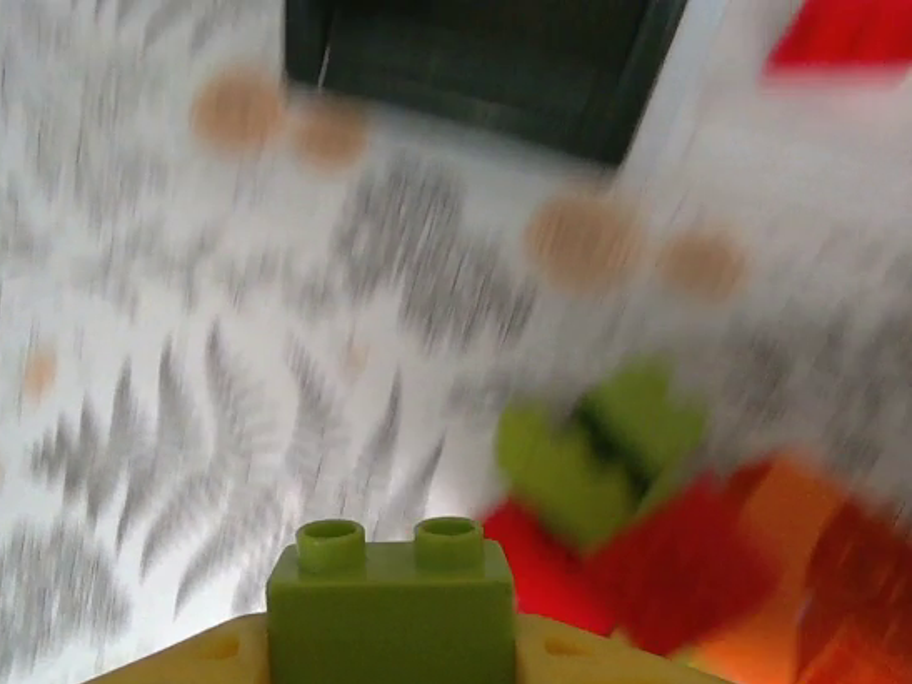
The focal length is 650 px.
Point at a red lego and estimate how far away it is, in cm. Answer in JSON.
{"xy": [684, 574], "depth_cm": 17.9}
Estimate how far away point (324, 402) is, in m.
0.237
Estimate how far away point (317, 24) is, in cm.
21.1
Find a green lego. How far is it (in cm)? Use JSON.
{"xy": [390, 634], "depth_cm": 8.0}
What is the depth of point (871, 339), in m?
0.217
